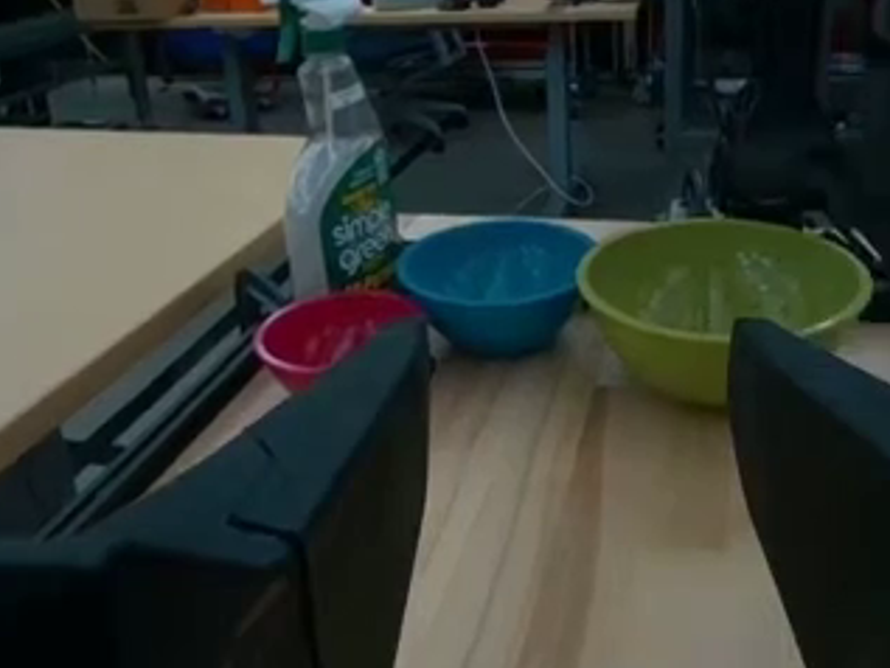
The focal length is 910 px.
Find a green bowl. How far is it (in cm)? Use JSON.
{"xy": [694, 273], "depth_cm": 71.0}
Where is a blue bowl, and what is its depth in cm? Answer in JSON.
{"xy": [489, 273], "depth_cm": 74.8}
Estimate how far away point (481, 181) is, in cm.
343.0
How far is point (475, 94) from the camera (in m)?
3.985
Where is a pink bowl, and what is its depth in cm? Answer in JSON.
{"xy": [321, 326], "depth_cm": 65.5}
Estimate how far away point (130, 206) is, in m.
0.922
